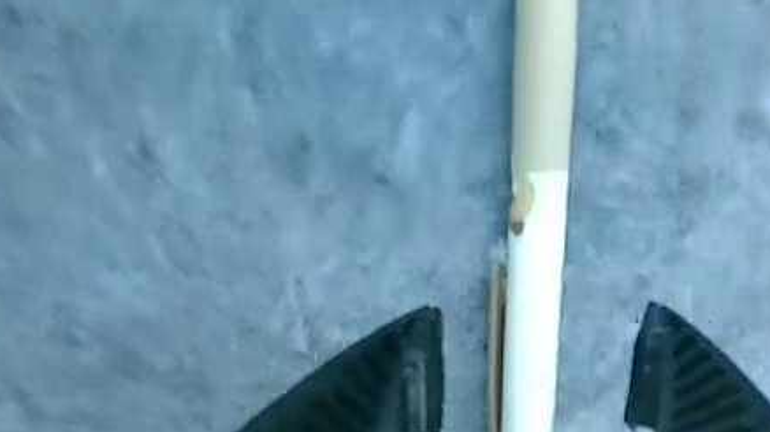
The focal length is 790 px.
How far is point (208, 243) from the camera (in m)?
0.166
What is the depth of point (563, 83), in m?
0.145
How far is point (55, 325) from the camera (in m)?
0.176
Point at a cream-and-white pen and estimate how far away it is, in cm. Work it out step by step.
Position in the image: (540, 165)
Endpoints: (510, 147), (569, 151)
Apparent size = sqrt((569 - 510)^2 + (151 - 147)^2) = 59 px
Real size ≈ 1.1 cm
Depth = focal length * real size / apparent size = 790 * 1.1 / 59 = 14.7 cm
